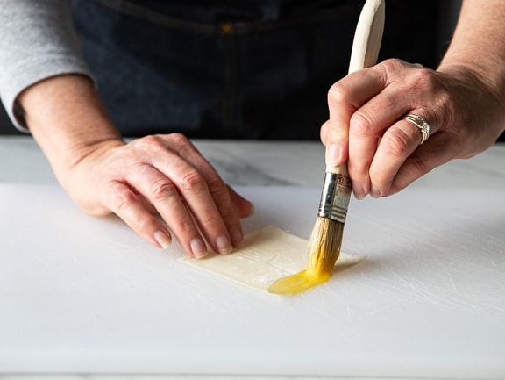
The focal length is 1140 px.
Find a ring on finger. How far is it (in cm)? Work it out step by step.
Pixel: (420, 125)
Opposite edges: (410, 113), (429, 137)
Apparent size = sqrt((429 - 410)^2 + (137 - 113)^2) = 31 px
Physical size: about 1.9 cm
Depth = focal length * physical size / apparent size = 1140 * 1.9 / 31 = 69.9 cm
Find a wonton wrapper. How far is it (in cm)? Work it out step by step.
Pixel: (265, 259)
Opposite edges: (181, 261), (363, 257)
Apparent size = sqrt((363 - 181)^2 + (261 - 257)^2) = 182 px
Physical size: about 12.3 cm
Depth = focal length * physical size / apparent size = 1140 * 12.3 / 182 = 77.0 cm
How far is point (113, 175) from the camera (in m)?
0.811
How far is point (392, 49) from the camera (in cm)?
110.5
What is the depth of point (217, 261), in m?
0.763
